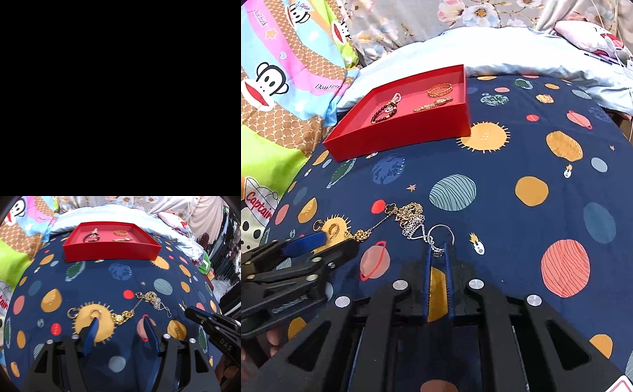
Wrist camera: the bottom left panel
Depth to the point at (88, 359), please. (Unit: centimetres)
approximately 9.8 centimetres
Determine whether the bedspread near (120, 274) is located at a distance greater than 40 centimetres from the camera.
nope
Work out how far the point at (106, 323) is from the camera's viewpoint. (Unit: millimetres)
approximately 133 millimetres
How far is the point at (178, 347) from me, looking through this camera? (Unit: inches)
approximately 2.4 inches
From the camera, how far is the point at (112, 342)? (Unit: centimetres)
approximately 11.8 centimetres
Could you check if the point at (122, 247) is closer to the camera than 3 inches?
nope
